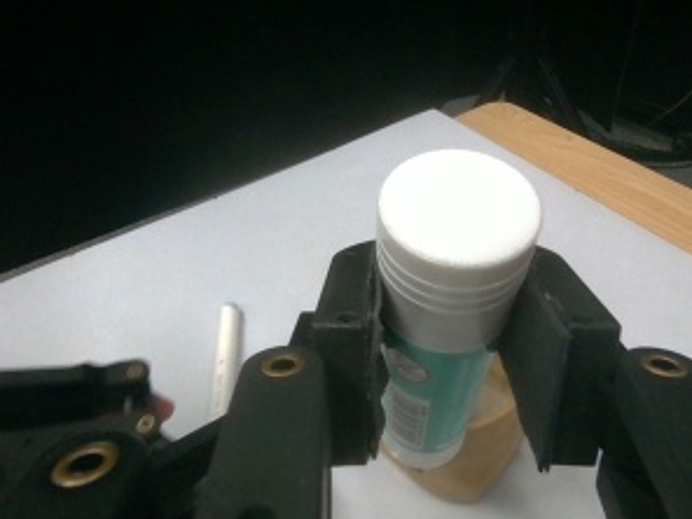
* **point-to-point distance the white-capped teal glue stick seen at (x=454, y=286)–pixel (x=263, y=10):** 692 mm
* **3D dist pixel (x=688, y=326) to pixel (x=239, y=319):** 289 mm
* **estimated depth of the white-capped teal glue stick seen at (x=454, y=286):** 78 mm
* **measured distance pixel (x=557, y=403) to pixel (x=356, y=403):** 30 mm
